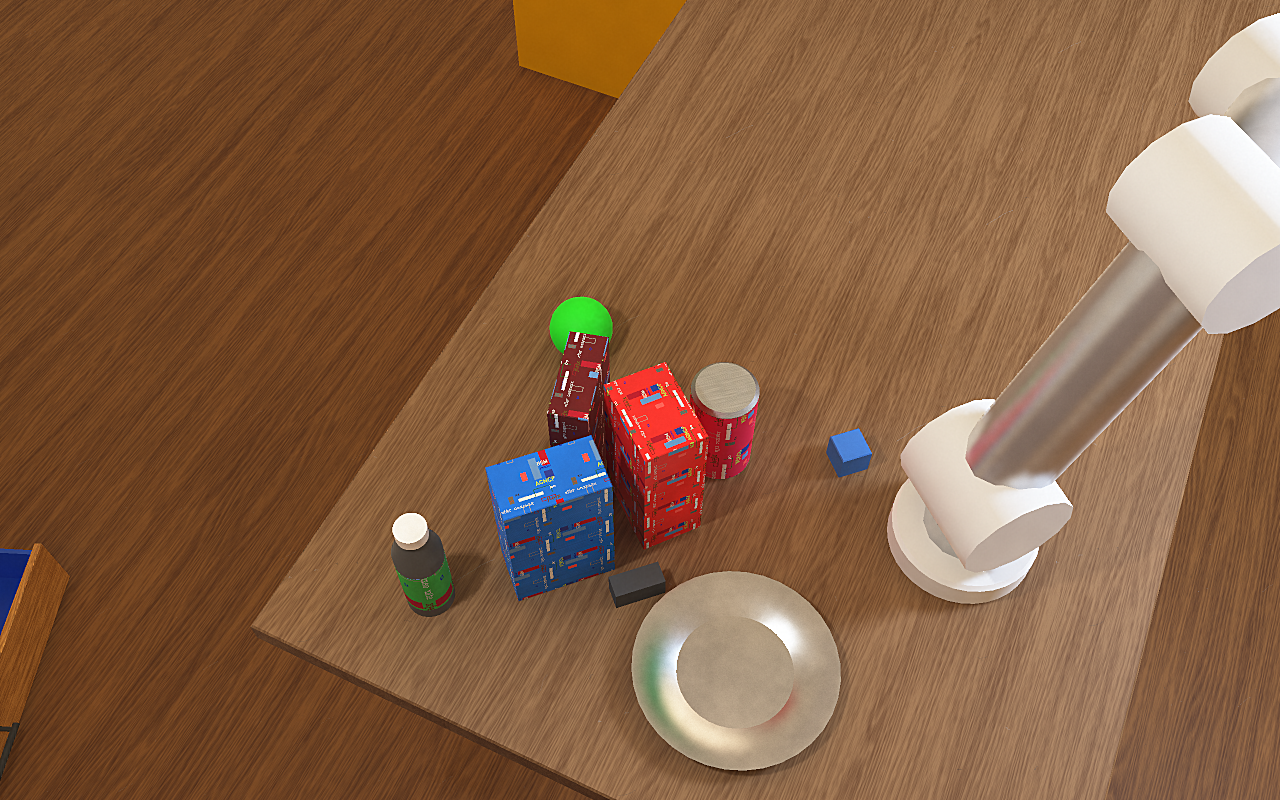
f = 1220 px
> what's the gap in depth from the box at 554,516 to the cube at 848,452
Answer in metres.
0.17 metres
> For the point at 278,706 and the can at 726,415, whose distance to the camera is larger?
the point at 278,706
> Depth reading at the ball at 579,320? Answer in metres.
1.28 metres
